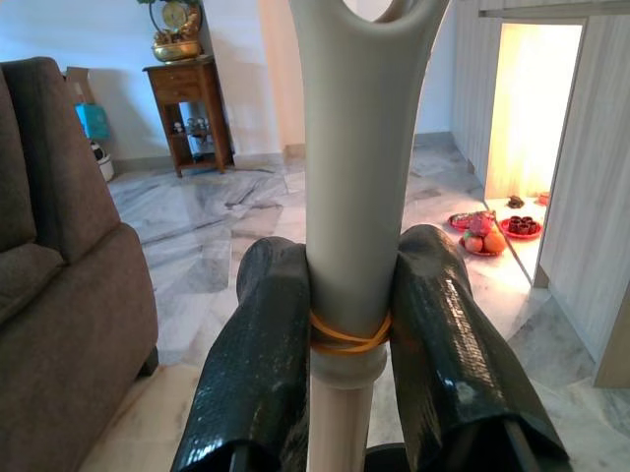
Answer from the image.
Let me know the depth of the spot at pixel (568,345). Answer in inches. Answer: I'd say 42.2 inches.
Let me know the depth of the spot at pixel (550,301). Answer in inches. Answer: I'd say 48.4 inches.
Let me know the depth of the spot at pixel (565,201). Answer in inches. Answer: I'd say 42.8 inches.
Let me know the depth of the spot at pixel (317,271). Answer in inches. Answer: I'd say 3.3 inches.
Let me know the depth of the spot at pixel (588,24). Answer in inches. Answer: I'd say 37.8 inches.
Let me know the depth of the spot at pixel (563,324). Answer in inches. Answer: I'd say 45.0 inches.
